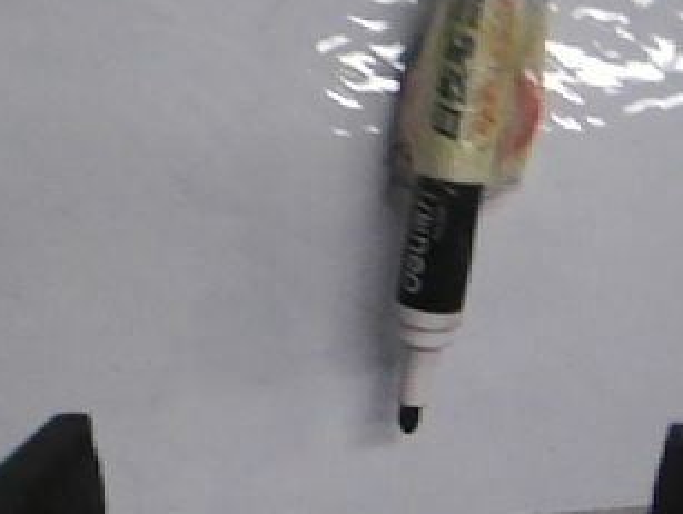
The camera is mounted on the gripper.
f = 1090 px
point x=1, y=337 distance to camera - 24.3cm
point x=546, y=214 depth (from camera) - 24.5cm
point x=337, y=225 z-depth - 24.3cm
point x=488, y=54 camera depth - 21.3cm
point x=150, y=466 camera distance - 25.3cm
